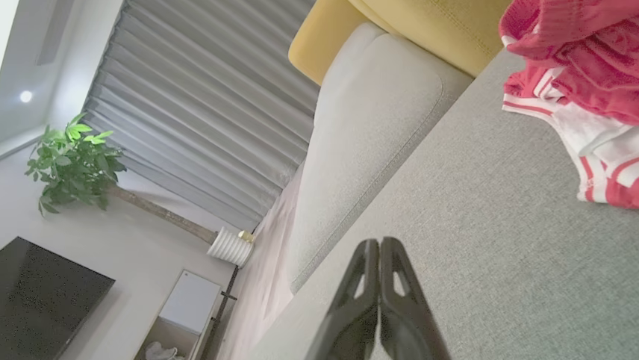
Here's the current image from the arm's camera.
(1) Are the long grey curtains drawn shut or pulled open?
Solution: Drawn shut
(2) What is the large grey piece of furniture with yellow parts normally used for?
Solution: It is a sofa, normally used for sitting or lounging on.
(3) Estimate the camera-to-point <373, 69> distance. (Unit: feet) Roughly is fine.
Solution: Around 4 ft.
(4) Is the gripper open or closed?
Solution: The gripper is closed, with its two fingertips together.
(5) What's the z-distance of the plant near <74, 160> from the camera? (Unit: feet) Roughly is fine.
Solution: Roughly 11 ft.
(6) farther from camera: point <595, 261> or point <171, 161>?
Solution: Point <171, 161> sits farther back.
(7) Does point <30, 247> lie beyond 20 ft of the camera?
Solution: No
